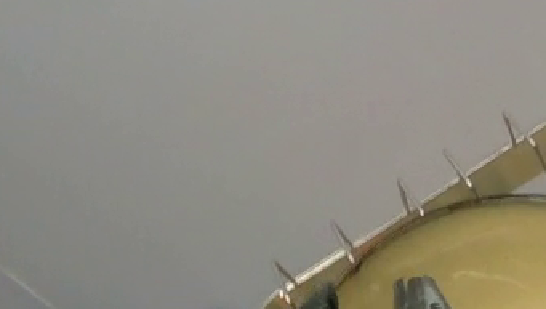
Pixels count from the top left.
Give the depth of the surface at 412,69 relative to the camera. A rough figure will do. 57 cm
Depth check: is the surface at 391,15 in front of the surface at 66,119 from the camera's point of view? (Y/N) Y
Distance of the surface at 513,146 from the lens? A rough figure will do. 29 cm
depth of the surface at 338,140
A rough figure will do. 62 cm
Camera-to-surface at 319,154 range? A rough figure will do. 63 cm
